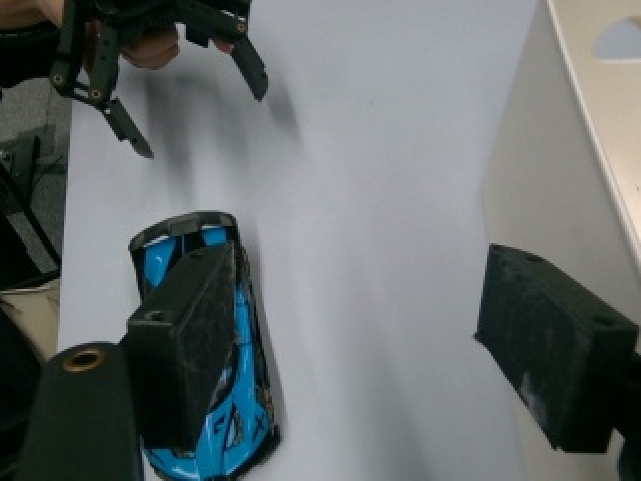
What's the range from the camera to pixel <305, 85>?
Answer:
0.383 metres.
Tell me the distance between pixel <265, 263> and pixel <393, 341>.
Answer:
0.097 metres.
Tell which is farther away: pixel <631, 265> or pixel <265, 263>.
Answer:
Pixel <265, 263>.
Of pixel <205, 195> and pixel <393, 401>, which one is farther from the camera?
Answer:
Pixel <205, 195>.
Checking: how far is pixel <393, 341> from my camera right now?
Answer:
0.255 metres.
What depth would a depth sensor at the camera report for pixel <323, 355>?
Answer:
0.254 metres.
